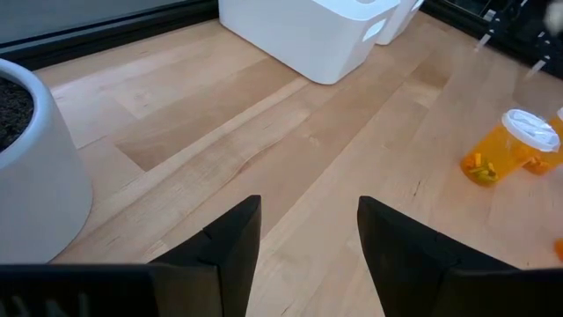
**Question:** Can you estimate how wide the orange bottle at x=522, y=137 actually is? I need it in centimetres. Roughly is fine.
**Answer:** roughly 4 centimetres

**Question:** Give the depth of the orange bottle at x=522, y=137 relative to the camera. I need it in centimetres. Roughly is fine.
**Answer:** Close to 23 centimetres.

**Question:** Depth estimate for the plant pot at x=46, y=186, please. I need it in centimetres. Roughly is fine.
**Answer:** 13 centimetres, roughly.

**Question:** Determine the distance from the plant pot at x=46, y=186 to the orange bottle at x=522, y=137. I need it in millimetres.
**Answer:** My estimate is 326 millimetres.

